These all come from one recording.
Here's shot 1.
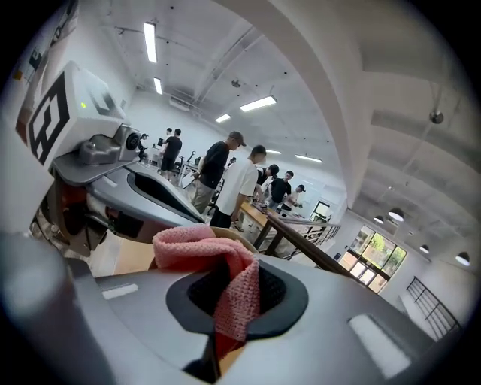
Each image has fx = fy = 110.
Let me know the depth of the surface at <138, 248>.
0.41 meters.

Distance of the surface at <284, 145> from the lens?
6.03 meters.

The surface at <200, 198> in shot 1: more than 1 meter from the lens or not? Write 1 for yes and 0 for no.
1

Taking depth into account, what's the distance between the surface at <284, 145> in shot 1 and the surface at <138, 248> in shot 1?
7.17 meters.

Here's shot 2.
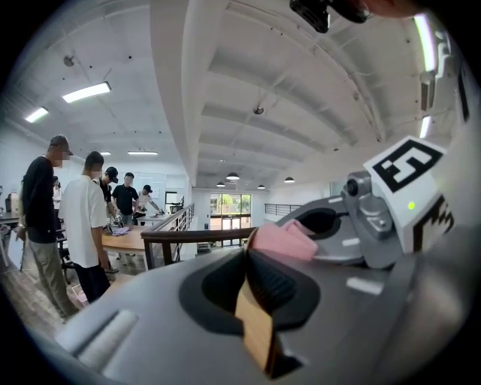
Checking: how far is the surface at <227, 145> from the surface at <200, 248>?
7.23 meters.

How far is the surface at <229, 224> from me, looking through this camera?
8.06 meters.

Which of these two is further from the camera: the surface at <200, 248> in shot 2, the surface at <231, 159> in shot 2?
The surface at <200, 248> in shot 2.

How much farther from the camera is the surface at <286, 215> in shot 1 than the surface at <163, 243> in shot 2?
2.57 meters.

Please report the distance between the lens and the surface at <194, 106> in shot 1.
4.35 meters.

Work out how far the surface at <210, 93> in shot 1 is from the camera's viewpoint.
3.70 meters.

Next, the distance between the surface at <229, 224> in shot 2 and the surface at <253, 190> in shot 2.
3.08 meters.

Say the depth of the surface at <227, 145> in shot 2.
4.74 meters.

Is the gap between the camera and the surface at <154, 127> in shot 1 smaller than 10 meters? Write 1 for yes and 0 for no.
1

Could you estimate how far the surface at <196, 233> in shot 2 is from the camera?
0.78 meters.

